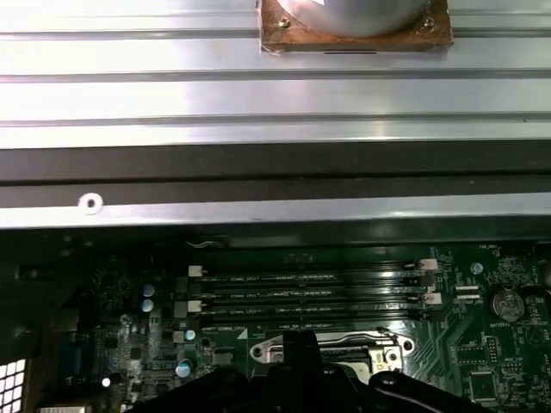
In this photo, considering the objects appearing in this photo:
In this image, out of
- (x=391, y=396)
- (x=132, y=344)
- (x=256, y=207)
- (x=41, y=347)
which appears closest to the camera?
(x=256, y=207)

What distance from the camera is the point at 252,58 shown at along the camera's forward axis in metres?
0.278

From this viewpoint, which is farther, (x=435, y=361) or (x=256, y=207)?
(x=435, y=361)

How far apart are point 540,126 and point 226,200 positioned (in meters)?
0.306

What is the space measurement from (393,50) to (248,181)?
0.855ft

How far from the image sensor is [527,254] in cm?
22.7

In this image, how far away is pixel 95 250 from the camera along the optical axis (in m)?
0.203

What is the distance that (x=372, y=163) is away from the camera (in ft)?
0.258

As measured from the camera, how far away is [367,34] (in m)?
0.270

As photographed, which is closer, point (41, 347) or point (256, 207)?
point (256, 207)

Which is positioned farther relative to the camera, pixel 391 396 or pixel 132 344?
pixel 132 344

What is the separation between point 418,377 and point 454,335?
35 mm

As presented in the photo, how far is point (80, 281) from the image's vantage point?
176 mm

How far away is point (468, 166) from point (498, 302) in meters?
0.179

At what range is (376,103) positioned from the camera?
0.274 meters

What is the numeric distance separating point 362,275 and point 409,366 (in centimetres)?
6.2

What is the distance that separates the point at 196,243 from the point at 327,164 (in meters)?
0.140

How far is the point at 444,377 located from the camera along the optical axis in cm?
20.9

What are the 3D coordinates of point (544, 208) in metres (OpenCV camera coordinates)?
(0.063, -0.001, 0.079)

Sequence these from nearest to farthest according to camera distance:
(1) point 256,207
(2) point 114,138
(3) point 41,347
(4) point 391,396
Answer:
(1) point 256,207, (4) point 391,396, (3) point 41,347, (2) point 114,138

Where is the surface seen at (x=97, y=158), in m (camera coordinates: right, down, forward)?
(-0.040, -0.012, 0.077)

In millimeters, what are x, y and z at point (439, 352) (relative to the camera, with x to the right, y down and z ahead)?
(103, 89, 212)

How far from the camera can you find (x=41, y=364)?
0.590 feet
